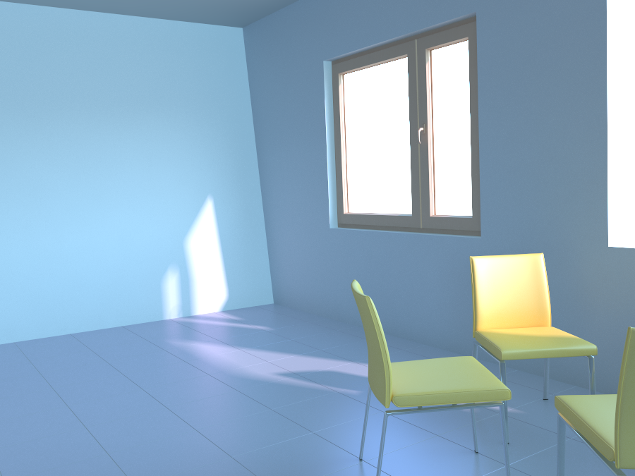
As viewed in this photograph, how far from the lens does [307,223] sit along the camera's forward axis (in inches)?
199

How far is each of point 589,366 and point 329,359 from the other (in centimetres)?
162

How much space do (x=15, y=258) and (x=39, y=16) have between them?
185 cm

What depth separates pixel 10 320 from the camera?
4495mm

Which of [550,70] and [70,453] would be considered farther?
[550,70]

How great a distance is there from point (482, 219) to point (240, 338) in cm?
186

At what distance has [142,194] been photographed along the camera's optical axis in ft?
16.5

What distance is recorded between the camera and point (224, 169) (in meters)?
5.45

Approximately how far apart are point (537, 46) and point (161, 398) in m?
2.62

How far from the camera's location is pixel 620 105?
2970 mm

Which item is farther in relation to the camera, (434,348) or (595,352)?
(434,348)

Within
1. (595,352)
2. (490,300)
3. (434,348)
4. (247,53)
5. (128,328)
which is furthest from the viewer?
(247,53)

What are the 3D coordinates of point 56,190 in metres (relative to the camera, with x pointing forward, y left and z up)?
(4.65, 1.96, 0.36)

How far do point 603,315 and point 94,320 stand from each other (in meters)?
3.57

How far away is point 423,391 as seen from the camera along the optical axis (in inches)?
81.0

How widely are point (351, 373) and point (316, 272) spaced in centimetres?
159

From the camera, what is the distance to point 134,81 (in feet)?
16.6

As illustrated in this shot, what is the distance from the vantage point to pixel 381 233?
170 inches

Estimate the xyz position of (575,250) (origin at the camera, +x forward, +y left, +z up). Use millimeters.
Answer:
(3108, -1266, -62)

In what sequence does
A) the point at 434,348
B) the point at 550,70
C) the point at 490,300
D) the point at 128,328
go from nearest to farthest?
the point at 490,300
the point at 550,70
the point at 434,348
the point at 128,328

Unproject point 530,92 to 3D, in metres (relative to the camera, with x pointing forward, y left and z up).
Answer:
(3.24, -1.10, 0.75)

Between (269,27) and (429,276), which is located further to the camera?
(269,27)

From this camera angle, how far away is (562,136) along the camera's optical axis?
3.11 metres
